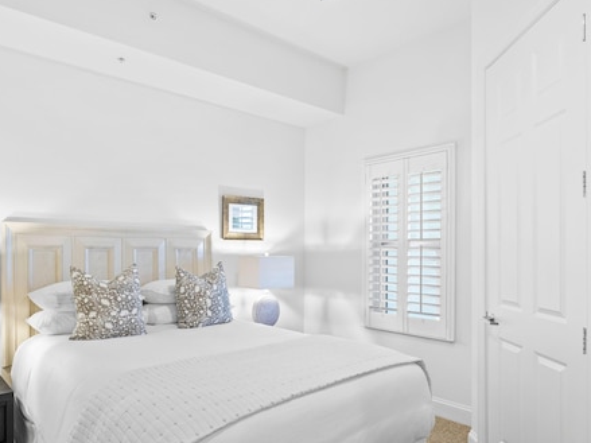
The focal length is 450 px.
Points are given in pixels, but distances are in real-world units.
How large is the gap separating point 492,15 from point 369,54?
1475mm

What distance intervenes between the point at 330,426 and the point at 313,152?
348 centimetres

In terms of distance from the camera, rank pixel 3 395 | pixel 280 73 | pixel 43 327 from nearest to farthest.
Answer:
pixel 3 395 → pixel 43 327 → pixel 280 73

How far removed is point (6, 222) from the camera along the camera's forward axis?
109 inches

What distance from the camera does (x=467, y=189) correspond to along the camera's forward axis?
3.60m

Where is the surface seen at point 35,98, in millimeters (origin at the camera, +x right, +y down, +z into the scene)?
(-1778, -837, 2994)

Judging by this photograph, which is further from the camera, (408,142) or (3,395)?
(408,142)

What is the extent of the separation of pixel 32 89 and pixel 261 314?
2.53 meters

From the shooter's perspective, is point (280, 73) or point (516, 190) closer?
point (516, 190)

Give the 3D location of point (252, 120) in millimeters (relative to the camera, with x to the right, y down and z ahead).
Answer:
(-430, -970, 4442)

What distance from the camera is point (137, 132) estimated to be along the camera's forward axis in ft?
11.7

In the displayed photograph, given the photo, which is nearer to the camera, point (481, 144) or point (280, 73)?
point (481, 144)

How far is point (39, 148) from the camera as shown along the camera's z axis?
2.99 metres

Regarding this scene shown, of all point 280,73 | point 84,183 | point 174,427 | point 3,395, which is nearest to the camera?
point 174,427

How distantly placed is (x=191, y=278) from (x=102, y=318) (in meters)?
0.77

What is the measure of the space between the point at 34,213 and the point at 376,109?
3.00m

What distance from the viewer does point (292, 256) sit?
4582 mm

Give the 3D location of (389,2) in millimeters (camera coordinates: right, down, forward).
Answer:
(651, -1547, 3411)

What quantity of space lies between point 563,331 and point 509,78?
1.37 metres

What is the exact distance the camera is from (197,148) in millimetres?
3977

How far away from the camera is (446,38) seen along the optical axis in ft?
12.6

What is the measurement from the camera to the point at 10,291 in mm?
2729

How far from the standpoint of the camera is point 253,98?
4003 millimetres
